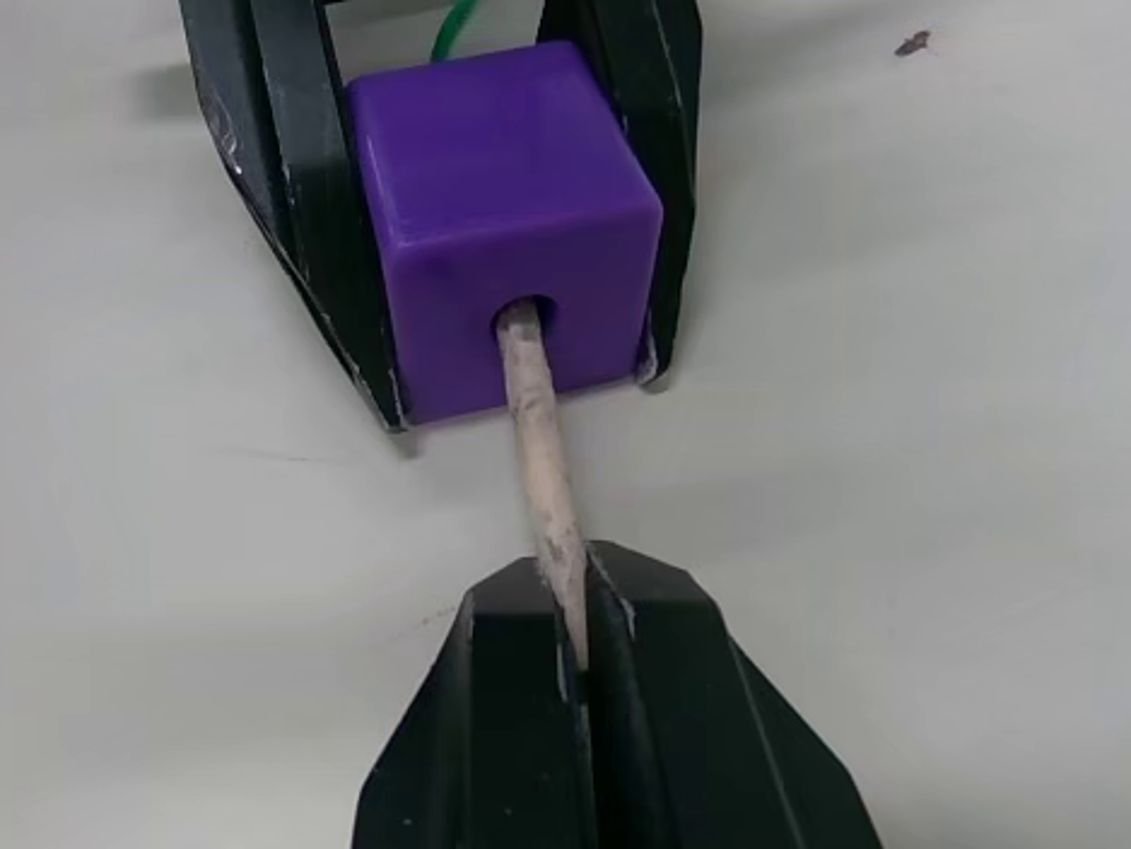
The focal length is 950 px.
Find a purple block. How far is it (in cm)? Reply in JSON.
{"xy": [505, 182], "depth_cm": 9.9}
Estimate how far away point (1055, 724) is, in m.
0.09
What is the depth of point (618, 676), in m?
0.07
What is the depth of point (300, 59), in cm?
10.4
